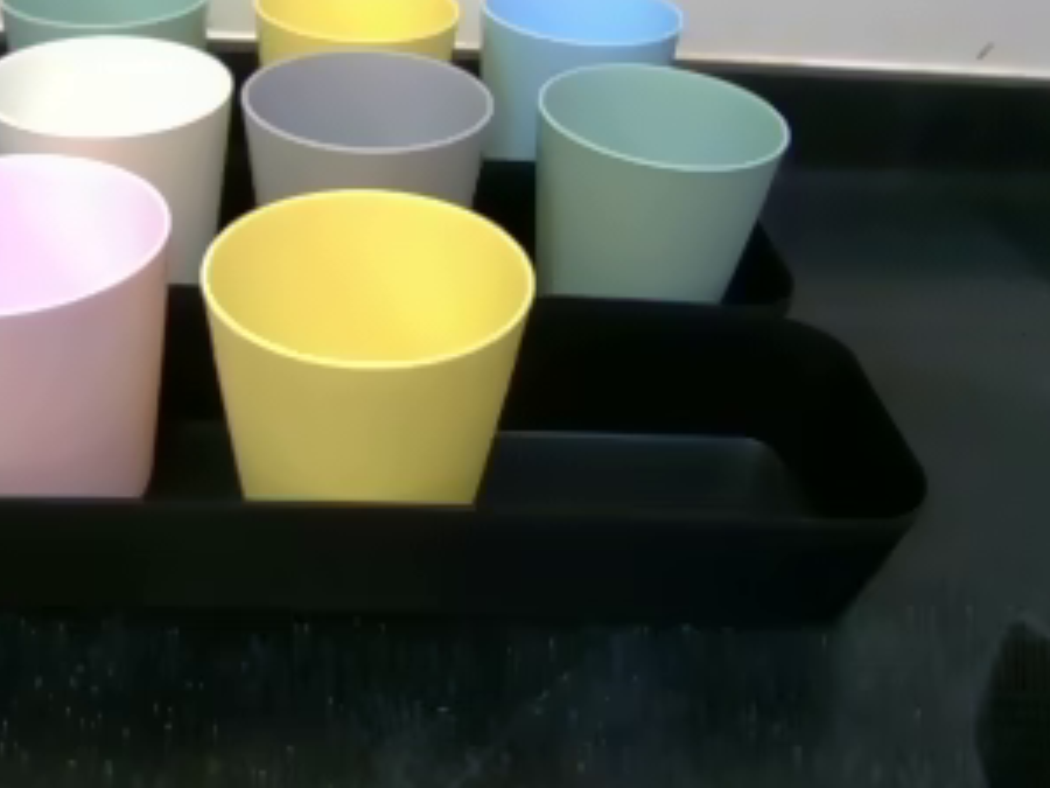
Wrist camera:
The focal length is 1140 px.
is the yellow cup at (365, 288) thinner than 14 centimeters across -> Yep
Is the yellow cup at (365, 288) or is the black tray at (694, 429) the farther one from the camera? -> The black tray is further.
